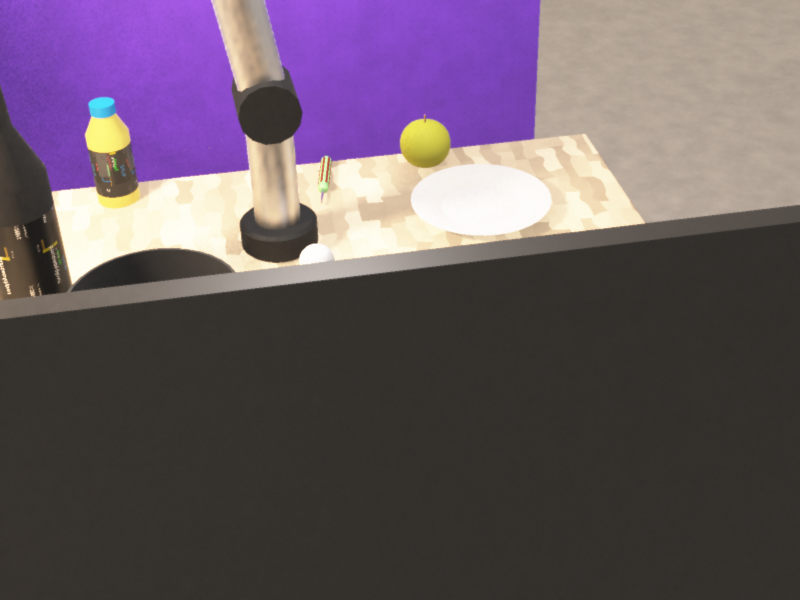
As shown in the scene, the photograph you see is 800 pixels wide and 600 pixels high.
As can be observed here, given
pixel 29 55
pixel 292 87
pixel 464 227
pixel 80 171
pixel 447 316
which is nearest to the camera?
pixel 447 316

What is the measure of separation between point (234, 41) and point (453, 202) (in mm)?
360

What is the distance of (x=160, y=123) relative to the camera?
1.763 metres

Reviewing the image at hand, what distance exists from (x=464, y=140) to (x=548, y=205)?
1.617ft

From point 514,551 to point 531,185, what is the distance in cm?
65.6

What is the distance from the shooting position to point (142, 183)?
1.504 meters

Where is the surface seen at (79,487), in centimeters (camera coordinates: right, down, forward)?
(-21.1, 12.3, 77.6)

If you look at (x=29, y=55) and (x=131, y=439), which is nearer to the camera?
(x=131, y=439)

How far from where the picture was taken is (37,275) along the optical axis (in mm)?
1175

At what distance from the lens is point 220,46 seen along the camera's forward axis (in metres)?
1.711

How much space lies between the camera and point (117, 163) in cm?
142.2

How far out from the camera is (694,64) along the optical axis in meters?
3.639

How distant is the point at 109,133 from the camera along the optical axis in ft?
4.601

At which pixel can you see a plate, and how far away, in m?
[481,199], 1.442 m

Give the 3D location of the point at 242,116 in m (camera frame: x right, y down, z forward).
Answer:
(-0.165, -0.193, 1.238)

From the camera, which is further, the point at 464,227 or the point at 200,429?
the point at 464,227

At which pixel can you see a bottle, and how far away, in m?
(111, 156), 1.414 m

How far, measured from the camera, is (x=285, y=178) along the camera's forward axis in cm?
130.5

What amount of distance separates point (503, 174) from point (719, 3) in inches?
113.03
